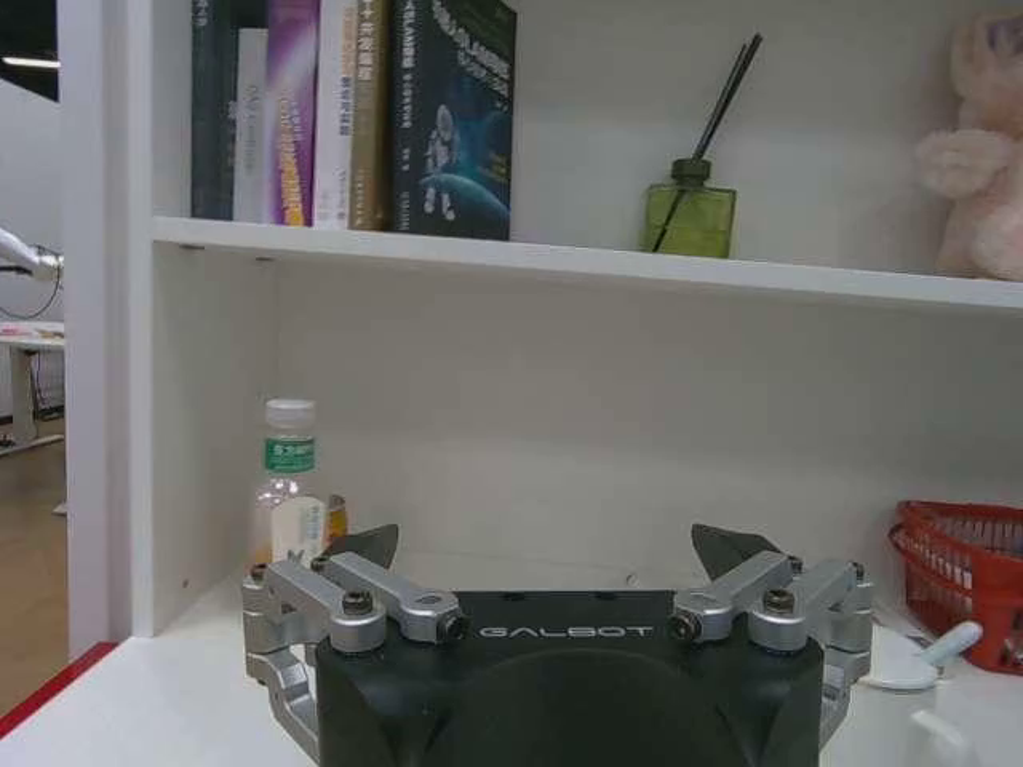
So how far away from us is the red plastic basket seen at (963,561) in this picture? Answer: ~581 millimeters.
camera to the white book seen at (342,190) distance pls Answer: ~513 millimeters.
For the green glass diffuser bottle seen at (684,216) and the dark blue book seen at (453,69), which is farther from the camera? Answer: The green glass diffuser bottle.
